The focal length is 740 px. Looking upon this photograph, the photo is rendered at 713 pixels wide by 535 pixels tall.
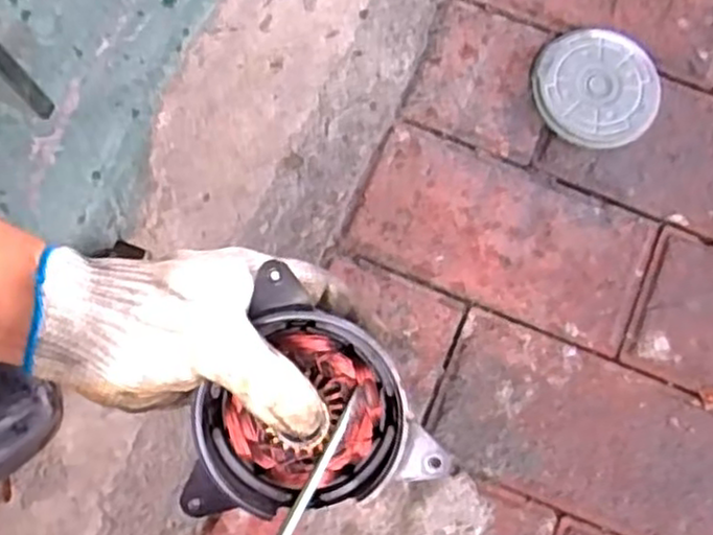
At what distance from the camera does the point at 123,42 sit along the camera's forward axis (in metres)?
0.57

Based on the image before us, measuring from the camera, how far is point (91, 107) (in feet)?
1.84

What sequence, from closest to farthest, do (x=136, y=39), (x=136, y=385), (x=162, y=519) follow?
(x=136, y=385)
(x=162, y=519)
(x=136, y=39)

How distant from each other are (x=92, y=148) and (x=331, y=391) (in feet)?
1.03

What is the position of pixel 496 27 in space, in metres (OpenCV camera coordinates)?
(0.115, -0.198, 0.611)

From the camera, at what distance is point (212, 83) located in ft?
1.92

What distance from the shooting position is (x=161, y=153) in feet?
1.88

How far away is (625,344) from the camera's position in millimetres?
558

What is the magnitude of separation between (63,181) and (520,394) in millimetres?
373

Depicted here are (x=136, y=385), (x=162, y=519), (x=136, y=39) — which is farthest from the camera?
(x=136, y=39)

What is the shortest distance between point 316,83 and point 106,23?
16.6cm

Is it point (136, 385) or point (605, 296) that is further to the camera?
point (605, 296)

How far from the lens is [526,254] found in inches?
22.41

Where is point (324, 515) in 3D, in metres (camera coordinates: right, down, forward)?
(-0.022, 0.175, 0.522)

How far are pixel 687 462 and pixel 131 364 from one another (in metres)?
0.42

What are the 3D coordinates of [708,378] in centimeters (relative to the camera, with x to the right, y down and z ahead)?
(26.1, 8.3, 55.0)

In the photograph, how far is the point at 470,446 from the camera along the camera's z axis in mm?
537

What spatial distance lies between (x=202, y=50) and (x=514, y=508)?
0.42 meters

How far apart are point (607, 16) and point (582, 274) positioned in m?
0.23

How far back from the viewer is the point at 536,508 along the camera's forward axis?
528 millimetres

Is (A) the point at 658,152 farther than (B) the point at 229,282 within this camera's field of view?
Yes

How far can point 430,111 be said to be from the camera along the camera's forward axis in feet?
1.95

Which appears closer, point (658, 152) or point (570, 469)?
point (570, 469)
